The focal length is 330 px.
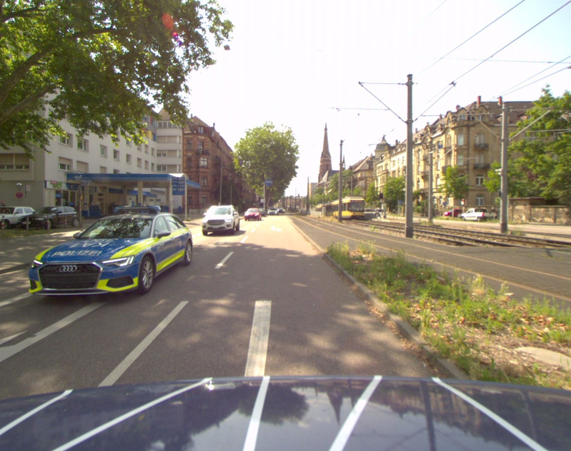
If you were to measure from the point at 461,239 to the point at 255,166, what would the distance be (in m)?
56.5

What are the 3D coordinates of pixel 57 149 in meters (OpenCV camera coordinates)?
(-23.68, -7.87, 32.37)

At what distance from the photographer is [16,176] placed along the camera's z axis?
30.5m

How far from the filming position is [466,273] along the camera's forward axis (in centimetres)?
791

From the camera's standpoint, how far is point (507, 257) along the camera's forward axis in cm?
1040

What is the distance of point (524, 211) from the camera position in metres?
37.3

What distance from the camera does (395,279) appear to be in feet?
22.9

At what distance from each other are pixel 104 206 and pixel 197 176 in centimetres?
2320

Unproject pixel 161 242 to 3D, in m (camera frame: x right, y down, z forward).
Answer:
(-2.62, 0.36, 6.75)

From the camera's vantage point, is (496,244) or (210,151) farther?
(210,151)

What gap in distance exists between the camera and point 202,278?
25.7ft

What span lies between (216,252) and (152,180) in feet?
92.3

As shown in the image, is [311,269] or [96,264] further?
[311,269]

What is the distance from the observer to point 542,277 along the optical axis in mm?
7563

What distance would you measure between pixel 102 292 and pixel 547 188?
138 feet

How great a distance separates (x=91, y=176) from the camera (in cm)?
3419

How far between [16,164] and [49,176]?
3.21m

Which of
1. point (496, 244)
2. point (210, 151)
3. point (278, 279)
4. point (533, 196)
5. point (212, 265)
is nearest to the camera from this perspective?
point (278, 279)

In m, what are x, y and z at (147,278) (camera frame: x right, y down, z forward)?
(-2.59, 0.98, 6.03)

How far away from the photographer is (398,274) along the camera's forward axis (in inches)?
294

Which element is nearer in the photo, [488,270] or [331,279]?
[331,279]

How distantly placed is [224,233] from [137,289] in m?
12.8

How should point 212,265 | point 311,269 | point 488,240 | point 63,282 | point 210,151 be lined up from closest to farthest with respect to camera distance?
point 63,282
point 311,269
point 212,265
point 488,240
point 210,151
